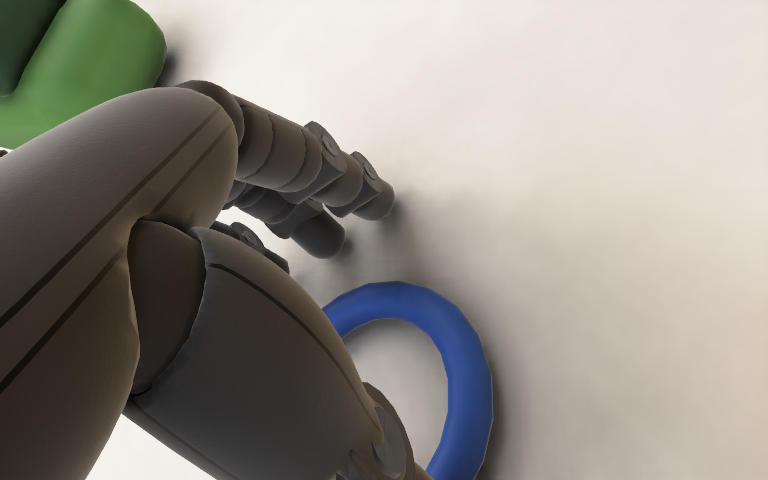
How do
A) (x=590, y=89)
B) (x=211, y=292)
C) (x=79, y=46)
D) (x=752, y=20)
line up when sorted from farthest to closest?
(x=79, y=46) → (x=590, y=89) → (x=752, y=20) → (x=211, y=292)

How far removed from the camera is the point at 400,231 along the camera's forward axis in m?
0.215

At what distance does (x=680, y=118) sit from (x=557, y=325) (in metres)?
0.066

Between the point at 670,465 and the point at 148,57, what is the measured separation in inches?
13.22

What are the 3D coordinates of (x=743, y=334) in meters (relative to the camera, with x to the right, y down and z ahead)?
(0.081, 0.021, 0.141)

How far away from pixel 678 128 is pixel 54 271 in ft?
0.522

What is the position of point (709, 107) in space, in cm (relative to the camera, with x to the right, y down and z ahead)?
(8.7, -3.6, 16.9)

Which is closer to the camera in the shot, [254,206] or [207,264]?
[207,264]

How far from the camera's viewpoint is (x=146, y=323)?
8.0cm

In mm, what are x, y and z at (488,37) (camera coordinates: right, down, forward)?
(38, -74, 230)

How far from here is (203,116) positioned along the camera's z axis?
0.377ft

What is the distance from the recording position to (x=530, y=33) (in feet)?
0.718

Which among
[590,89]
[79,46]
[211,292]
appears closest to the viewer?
[211,292]

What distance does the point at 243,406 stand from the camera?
8.7 centimetres

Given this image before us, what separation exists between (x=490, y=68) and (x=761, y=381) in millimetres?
134

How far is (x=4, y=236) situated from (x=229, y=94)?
0.077 metres

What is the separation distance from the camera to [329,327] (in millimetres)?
101

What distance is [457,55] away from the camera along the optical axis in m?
0.236

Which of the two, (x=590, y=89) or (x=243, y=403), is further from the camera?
(x=590, y=89)

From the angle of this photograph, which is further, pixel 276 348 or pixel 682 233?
pixel 682 233

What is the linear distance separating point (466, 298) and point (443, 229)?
0.089 ft

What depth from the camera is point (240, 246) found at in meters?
0.094

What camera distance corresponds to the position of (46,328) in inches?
2.53
